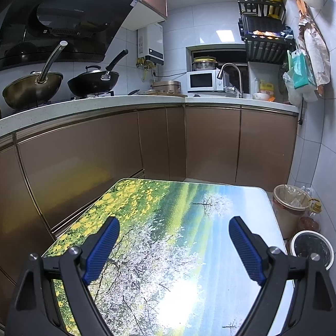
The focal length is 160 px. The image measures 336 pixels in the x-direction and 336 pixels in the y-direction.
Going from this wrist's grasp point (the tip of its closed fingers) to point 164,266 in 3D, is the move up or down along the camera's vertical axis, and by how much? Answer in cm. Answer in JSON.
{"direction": "down", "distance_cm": 15.9}

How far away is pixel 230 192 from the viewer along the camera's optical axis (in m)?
0.51

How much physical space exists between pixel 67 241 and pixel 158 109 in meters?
0.81

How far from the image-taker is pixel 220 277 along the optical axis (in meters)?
0.24

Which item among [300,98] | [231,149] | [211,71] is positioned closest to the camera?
[300,98]

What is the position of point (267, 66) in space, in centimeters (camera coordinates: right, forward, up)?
(99.9, 114.1, 106.4)

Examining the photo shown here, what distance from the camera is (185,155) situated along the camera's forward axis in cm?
137.2

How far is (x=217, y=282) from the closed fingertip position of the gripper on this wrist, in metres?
0.22

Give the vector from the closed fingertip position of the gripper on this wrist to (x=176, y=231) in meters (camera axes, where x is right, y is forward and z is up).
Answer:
(0.015, 0.244, -0.117)

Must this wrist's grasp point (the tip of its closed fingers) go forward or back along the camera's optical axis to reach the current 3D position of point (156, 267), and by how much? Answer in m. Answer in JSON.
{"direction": "forward", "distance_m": 0.148}

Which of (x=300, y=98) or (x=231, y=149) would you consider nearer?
(x=300, y=98)

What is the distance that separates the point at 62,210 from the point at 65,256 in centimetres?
50.0

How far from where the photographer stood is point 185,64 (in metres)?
1.55

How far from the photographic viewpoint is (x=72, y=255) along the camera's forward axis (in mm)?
64

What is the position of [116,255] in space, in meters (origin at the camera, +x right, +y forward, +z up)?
(-0.118, 0.306, -0.195)

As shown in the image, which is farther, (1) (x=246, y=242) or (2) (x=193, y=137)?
(2) (x=193, y=137)

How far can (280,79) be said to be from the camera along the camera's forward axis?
110.3 centimetres

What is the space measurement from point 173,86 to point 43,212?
5.155 feet

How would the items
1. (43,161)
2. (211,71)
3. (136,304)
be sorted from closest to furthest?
(136,304), (43,161), (211,71)

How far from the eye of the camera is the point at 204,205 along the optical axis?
0.47 metres

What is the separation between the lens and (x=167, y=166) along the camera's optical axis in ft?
3.60

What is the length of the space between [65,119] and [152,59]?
1.41 m

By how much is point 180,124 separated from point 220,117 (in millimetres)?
313

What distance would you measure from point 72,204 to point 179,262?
0.42 metres

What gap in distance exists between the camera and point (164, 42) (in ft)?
4.97

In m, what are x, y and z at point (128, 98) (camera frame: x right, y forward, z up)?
(-0.178, 0.650, 0.310)

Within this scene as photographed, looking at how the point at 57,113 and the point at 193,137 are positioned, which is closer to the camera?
the point at 57,113
